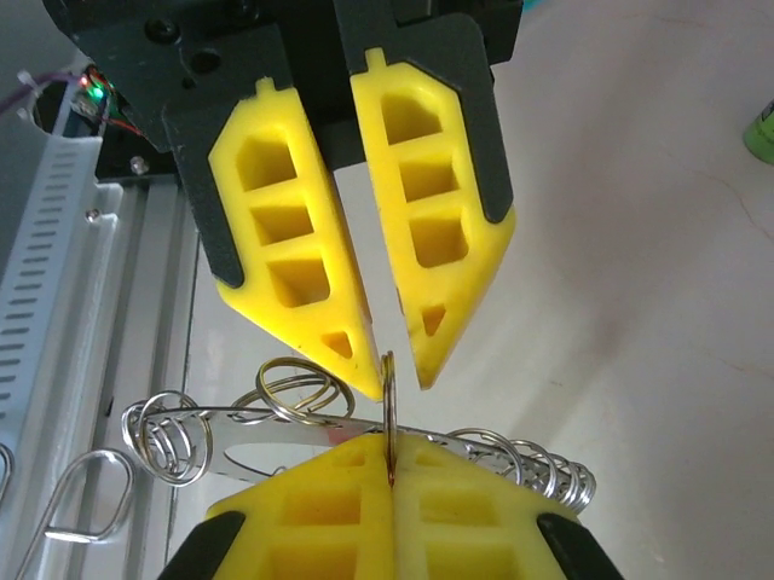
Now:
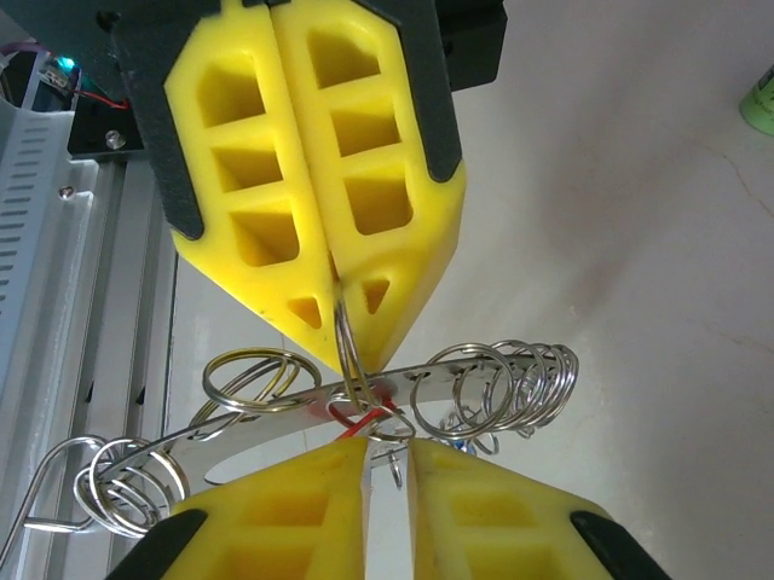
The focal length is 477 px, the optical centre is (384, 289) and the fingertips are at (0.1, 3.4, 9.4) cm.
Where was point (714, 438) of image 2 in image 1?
[714, 461]
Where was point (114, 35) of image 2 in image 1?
[164, 116]
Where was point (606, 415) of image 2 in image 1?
[609, 438]
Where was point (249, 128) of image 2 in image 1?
[283, 190]
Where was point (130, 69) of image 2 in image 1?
[178, 144]
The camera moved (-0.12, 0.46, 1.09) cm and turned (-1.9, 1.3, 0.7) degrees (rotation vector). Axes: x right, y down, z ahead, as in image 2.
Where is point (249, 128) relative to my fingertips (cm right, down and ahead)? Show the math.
Same point in image 1: (283, 190)
Lens distortion: small
Corrected for the turn = (283, 190) rotated by (1.9, -1.3, -0.7) degrees = (270, 174)
Shift in y = 174 - 128 = 46 px
Pixels from centre = 174 - 289 = -115 px
Depth = (focal length × move down - pixels from centre × move ahead) / shift = (477 × 0.46 - (-115) × 1.09) / 46 = (219.42 - (-125.35)) / 46 = 344.77 / 46 = 7.5 cm
Right of the camera = (x - centre x) × depth / focal length = (249 - 384) × 7.5 / 477 = -2.1 cm
Down from the camera = (y - centre y) × depth / focal length = (128 - 289) × 7.5 / 477 = -2.5 cm
From the fingertips = (right, down, depth) - fingertips = (-2.1, -2.5, 7.5) - (0.1, 3.4, 9.4) = (-2.2, -5.9, -1.9) cm
Between the fingers? no
